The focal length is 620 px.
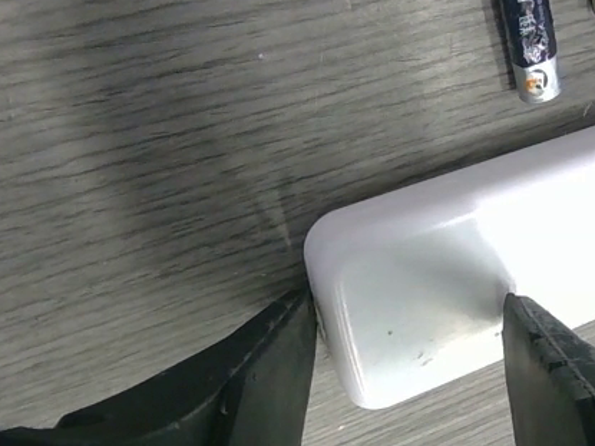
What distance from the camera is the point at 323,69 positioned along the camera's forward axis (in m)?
0.126

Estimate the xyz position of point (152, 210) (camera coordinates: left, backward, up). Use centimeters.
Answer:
(2.8, -13.3, 0.3)

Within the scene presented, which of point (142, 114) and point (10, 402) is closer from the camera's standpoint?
point (142, 114)

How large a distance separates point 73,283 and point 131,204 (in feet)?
0.069

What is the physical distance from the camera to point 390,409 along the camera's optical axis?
0.181m

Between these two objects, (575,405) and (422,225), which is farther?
(422,225)

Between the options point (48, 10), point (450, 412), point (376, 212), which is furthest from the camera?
point (450, 412)

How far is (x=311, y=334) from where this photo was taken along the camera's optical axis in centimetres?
14.4

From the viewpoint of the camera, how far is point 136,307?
0.469ft

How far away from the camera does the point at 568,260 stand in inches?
5.73

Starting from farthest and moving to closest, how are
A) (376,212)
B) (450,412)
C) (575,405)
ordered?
(450,412) > (376,212) > (575,405)

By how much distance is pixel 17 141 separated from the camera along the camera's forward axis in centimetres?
12.1

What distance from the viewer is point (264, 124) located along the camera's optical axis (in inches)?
5.09

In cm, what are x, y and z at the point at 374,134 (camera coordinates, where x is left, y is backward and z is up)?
(-1.7, -13.6, 2.0)

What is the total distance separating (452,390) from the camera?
0.604 feet

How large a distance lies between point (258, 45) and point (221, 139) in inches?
0.80

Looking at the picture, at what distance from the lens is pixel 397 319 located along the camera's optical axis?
0.139 m

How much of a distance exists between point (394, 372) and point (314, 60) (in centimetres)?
7.4

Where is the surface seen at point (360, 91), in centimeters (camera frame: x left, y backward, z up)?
(-1.4, -13.0, 2.8)

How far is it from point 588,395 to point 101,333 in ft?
0.344

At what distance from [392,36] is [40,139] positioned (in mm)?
69

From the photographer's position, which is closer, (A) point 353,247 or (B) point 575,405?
(B) point 575,405

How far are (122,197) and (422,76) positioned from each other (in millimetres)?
66
